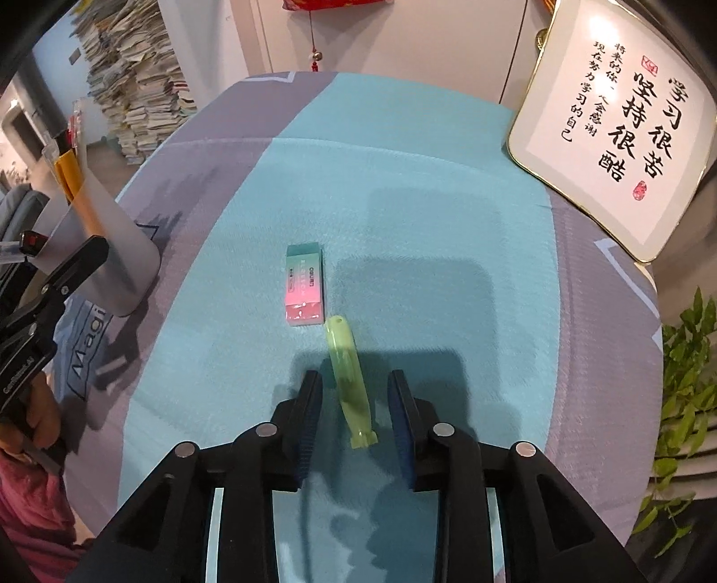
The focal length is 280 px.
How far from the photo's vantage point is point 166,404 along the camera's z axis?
13.1 cm

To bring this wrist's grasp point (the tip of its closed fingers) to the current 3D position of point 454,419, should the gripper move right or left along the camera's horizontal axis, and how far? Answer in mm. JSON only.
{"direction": "right", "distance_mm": 50}

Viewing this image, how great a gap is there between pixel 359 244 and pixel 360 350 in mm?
66

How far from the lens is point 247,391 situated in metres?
0.136

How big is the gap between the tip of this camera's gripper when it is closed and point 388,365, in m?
0.020

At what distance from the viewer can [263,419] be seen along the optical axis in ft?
0.428

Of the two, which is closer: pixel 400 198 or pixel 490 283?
pixel 490 283

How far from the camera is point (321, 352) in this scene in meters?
0.144

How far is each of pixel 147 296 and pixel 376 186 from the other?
0.187 meters

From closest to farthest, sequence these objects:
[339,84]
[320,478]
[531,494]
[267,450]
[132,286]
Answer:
[531,494], [267,450], [320,478], [132,286], [339,84]

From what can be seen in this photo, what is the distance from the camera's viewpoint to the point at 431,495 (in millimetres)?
114

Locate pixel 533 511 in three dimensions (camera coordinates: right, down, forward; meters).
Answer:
(0.043, 0.049, 0.042)

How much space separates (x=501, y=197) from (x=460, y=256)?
7.4cm

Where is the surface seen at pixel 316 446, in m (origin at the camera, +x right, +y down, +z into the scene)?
(-0.020, 0.071, 0.125)

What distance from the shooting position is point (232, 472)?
0.189 ft

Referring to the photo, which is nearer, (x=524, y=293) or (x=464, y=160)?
(x=524, y=293)

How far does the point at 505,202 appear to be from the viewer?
7.10 inches

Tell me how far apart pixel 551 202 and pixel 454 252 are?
4.75 inches

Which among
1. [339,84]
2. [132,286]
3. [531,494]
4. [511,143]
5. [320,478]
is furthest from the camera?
[339,84]

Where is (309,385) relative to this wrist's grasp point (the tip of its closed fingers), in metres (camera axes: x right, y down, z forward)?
(-0.019, -0.005, -0.026)

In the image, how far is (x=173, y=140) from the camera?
236mm

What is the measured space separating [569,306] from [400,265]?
12.3 centimetres

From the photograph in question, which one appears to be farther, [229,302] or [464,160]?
[464,160]

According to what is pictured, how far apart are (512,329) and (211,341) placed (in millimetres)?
179

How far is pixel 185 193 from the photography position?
0.641ft

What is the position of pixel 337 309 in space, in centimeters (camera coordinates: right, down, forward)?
(-1.0, 0.2, 15.2)

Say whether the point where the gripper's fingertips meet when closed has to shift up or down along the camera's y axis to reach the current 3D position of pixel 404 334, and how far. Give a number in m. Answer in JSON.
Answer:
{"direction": "up", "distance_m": 0.021}
